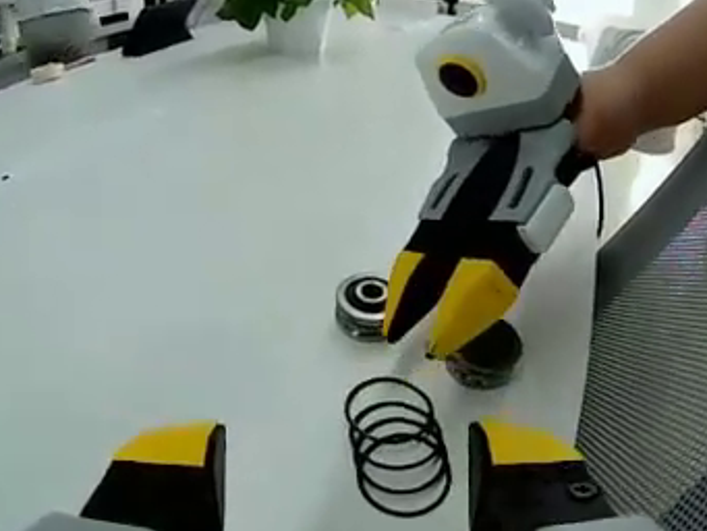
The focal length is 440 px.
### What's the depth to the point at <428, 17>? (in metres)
1.599

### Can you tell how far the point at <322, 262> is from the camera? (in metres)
0.310

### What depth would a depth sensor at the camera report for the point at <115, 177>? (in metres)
0.403

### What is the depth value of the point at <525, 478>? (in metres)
0.081

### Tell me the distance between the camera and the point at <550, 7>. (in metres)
0.182

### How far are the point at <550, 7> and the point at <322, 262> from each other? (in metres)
0.220

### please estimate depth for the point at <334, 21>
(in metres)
1.320

